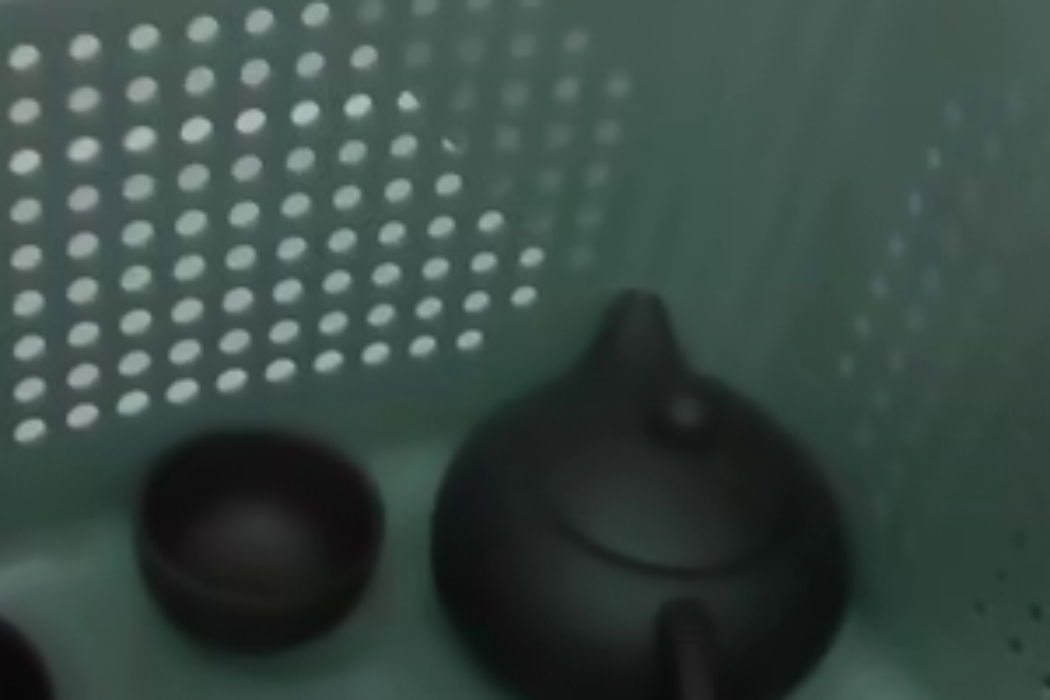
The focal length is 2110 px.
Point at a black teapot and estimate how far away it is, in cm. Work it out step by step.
Location: (635, 537)
Opposite edges: (523, 694), (792, 443)
Size in pixels = √((792 - 523)² + (694 - 443)²) = 368 px
Physical size ≈ 7.5 cm
Distance = focal length × physical size / size in pixels = 2110 × 7.5 / 368 = 43.0 cm
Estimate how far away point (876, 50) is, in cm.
41.1
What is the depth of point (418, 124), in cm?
39.9
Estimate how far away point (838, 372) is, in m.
0.45
